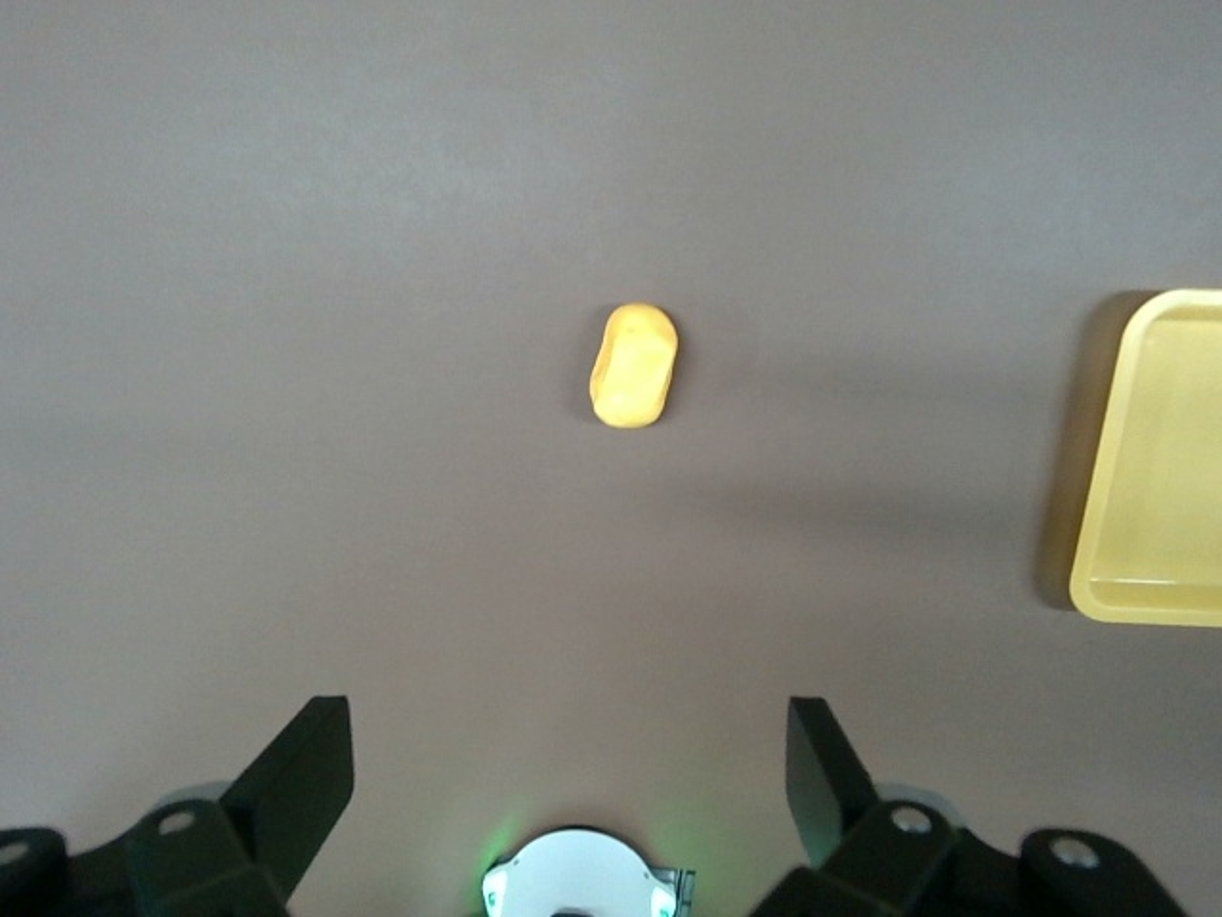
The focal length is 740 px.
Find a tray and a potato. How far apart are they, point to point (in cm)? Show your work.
Tray: at (1150, 469), depth ≈ 57.8 cm
Potato: at (634, 369), depth ≈ 54.6 cm
Offset across the image ≈ 41.4 cm
Depth offset = 57.8 - 54.6 = 3.2 cm
Distance = √(offset across the image² + depth offset²) = √(41.4² + 3.2²) = 41.5 cm
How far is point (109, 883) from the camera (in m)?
0.100
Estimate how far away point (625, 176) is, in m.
0.550
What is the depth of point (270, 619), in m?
0.673
